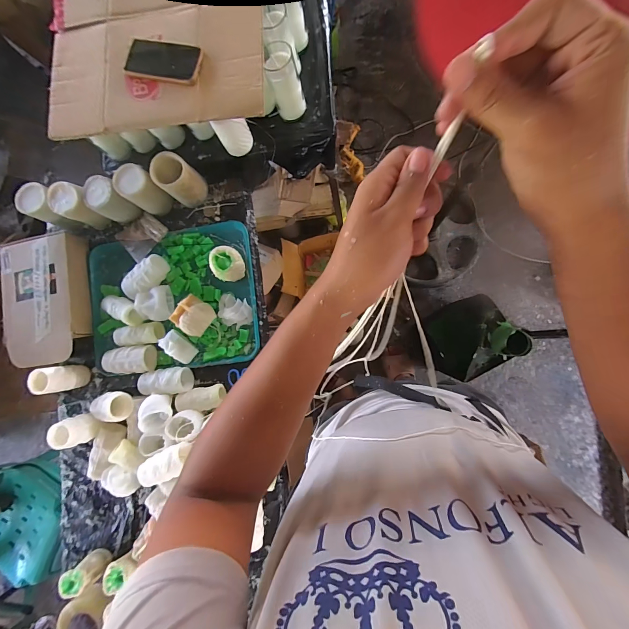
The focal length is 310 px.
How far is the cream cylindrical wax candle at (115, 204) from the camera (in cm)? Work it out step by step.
Edges: (86, 180), (130, 222)
Real size ~ 15.0 cm
Size in pixels = sqrt((130 - 86)**2 + (222 - 180)**2) = 61 px
Depth = focal length * real size / size in pixels = 310 * 15.0 / 61 = 76.2 cm
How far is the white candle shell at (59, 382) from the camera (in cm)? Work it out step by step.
Edges: (26, 383), (91, 375)
Real size ~ 15.7 cm
Size in pixels = sqrt((91 - 26)**2 + (383 - 375)**2) = 65 px
Depth = focal length * real size / size in pixels = 310 * 15.7 / 65 = 74.9 cm
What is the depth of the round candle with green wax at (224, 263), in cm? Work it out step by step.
Edges: (208, 263), (245, 263)
Real size ~ 8.5 cm
Size in pixels = 245 - 208 = 37 px
Depth = focal length * real size / size in pixels = 310 * 8.5 / 37 = 71.2 cm
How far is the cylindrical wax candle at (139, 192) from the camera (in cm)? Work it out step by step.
Edges: (117, 168), (164, 215)
Real size ~ 16.2 cm
Size in pixels = sqrt((164 - 117)**2 + (215 - 168)**2) = 66 px
Depth = focal length * real size / size in pixels = 310 * 16.2 / 66 = 76.1 cm
